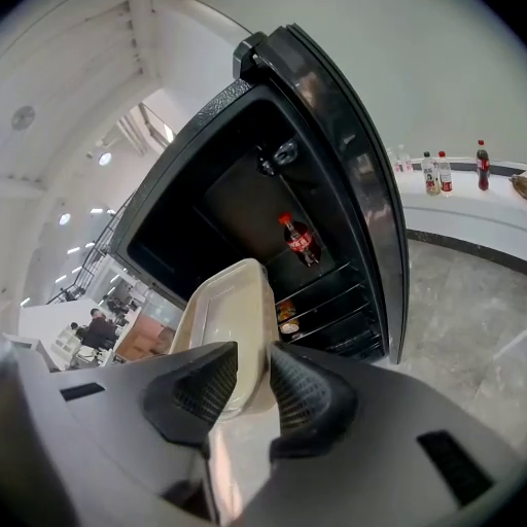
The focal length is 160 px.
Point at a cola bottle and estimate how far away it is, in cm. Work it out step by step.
Location: (299, 237)
Edge pixels: (288, 245), (310, 232)
Size in pixels = sqrt((310 - 288)^2 + (245 - 232)^2) = 26 px
True size: about 6.6 cm
Distance from the camera = focal length * true size / size in pixels = 160 * 6.6 / 26 = 40.6 cm
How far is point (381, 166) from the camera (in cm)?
12.5
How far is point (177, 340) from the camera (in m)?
0.16
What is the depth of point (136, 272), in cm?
27.1
